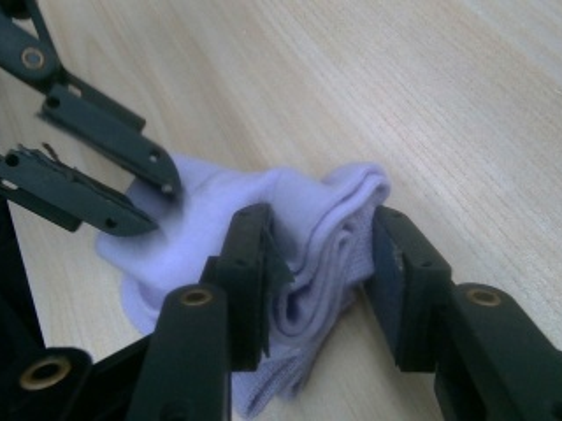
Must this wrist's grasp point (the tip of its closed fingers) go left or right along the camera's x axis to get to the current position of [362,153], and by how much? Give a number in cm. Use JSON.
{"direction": "right", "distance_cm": 1.8}

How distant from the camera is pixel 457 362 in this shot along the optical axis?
6.4 cm

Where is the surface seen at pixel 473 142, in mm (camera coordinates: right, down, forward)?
(58, -21, 116)

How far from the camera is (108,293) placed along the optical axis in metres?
0.142

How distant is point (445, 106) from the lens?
0.121m

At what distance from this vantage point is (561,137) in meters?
0.109

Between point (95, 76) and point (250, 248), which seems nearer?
point (250, 248)

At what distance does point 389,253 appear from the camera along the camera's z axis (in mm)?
81

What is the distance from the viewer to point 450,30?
0.127m

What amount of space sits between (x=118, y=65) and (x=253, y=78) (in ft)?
0.225

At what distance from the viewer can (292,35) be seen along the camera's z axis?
0.146m

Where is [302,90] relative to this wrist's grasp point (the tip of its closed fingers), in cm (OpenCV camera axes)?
(-0.1, -5.2, 2.6)

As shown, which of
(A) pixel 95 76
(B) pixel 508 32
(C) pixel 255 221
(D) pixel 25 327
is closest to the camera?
(C) pixel 255 221

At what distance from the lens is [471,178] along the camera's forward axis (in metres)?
0.113

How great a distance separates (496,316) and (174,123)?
131 mm

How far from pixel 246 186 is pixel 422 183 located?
5.5 cm

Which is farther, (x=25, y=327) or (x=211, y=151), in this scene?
(x=25, y=327)

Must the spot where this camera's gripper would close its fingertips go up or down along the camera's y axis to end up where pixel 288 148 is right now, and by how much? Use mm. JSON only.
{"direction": "up", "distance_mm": 31}

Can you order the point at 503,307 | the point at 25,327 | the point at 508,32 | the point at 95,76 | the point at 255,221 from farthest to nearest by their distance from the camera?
the point at 25,327, the point at 95,76, the point at 508,32, the point at 255,221, the point at 503,307

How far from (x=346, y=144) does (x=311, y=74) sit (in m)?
0.032

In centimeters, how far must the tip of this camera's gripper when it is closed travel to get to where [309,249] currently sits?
2.4

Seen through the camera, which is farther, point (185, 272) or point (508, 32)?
point (508, 32)

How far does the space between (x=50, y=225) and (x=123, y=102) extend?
61 millimetres

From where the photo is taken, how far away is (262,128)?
0.458ft

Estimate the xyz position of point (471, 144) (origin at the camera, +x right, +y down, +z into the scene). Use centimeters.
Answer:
(5.8, -2.0, 11.6)

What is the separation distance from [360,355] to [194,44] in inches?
5.38

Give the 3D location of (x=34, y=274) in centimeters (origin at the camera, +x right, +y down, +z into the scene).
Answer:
(-10.1, 2.6, 15.5)
